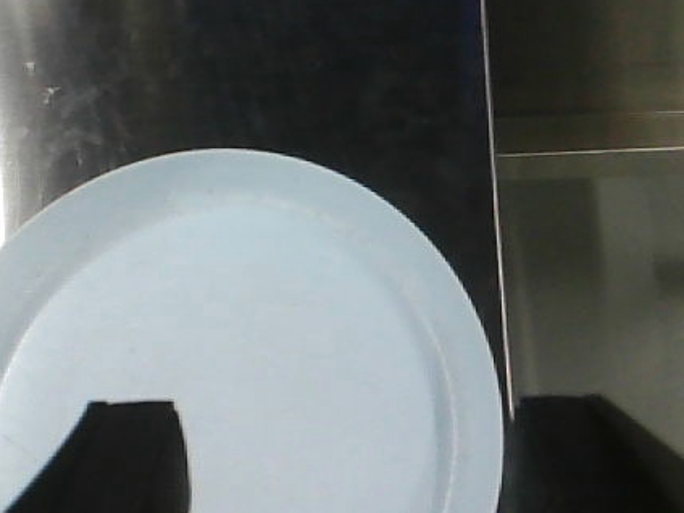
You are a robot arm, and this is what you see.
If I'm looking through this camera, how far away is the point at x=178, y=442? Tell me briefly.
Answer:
0.107 meters.
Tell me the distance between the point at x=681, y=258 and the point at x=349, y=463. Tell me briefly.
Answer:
My estimate is 0.920 meters.
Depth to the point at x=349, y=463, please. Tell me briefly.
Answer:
Estimated at 0.256 meters.
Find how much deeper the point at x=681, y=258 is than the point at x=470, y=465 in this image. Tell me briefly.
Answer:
Around 0.816 meters deeper.
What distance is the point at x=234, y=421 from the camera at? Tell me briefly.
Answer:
The point at x=234, y=421 sits about 0.263 meters away.
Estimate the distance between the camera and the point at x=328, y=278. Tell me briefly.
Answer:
About 0.276 meters.
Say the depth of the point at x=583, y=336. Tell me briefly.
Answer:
Maybe 1.041 meters.
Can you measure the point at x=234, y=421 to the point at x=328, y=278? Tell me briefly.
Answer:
Around 0.057 meters.
